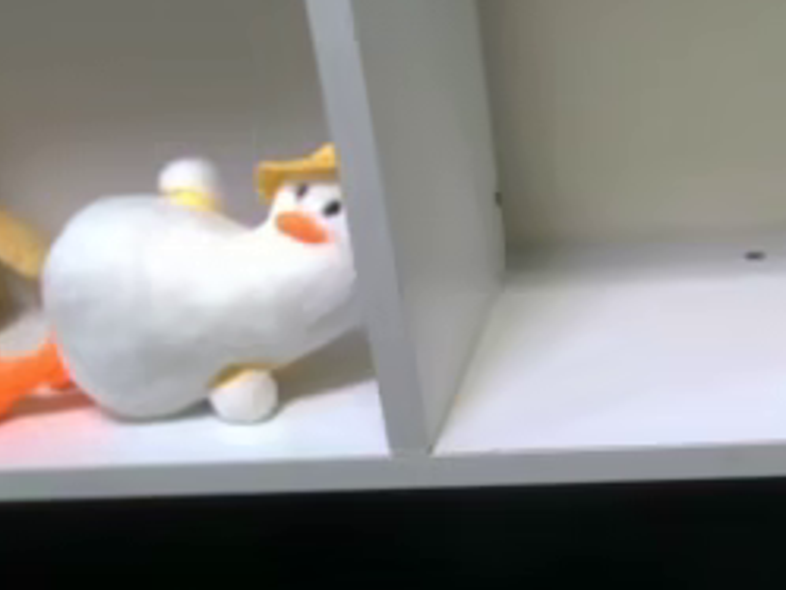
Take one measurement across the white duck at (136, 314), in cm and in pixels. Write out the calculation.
Physical span ~ 7.4 cm
Edge pixels: (127, 201), (146, 418)
Apparent span = sqrt((146 - 127)**2 + (418 - 201)**2) = 218 px
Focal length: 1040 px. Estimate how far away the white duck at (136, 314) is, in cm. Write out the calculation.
Depth = focal length * physical span / apparent span = 1040 * 7.4 / 218 = 35.3 cm
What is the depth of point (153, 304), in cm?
34.0
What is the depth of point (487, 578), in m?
0.414
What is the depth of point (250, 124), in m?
0.440
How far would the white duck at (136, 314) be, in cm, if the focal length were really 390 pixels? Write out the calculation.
Depth = focal length * physical span / apparent span = 390 * 7.4 / 218 = 13.2 cm
